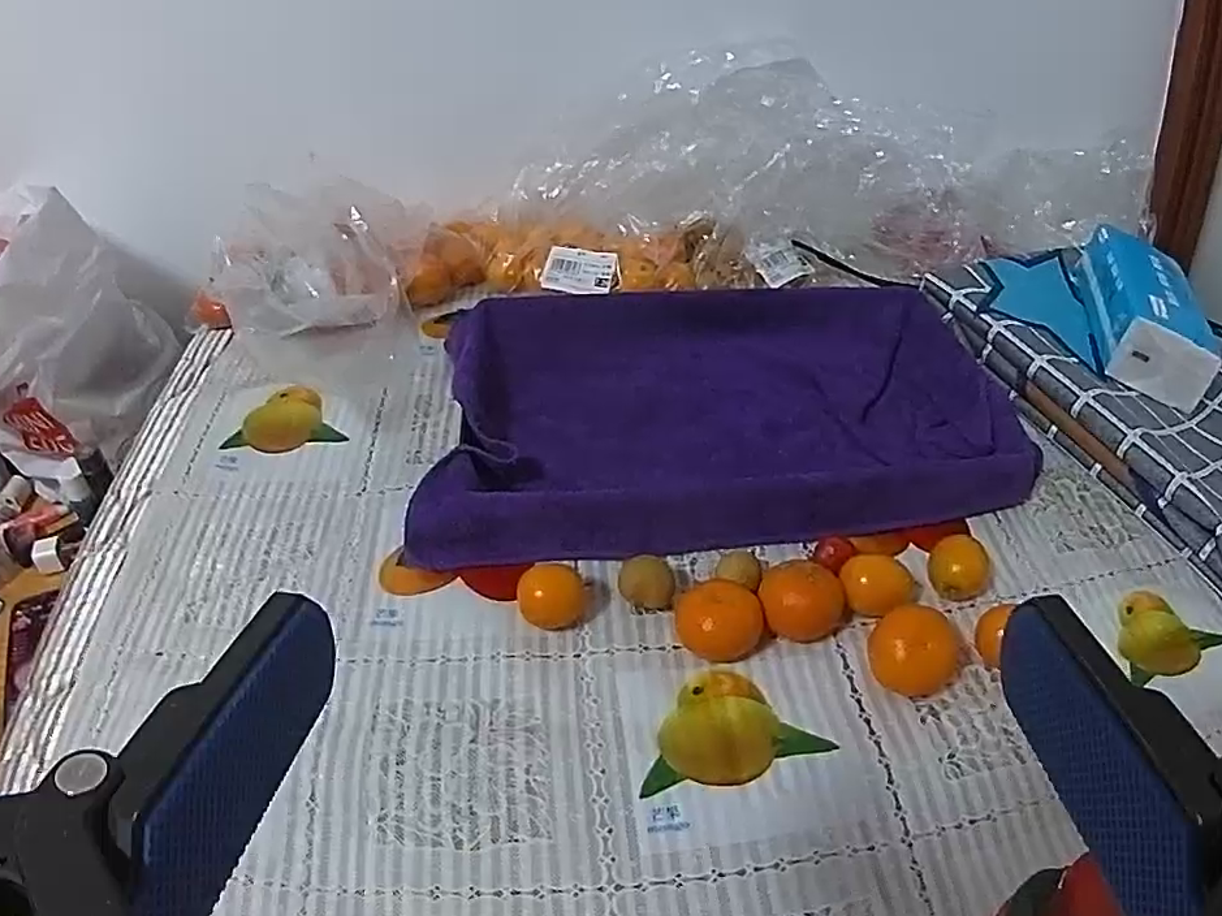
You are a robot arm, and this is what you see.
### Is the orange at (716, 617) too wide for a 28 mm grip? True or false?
true

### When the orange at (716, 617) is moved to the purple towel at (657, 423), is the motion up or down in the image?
up

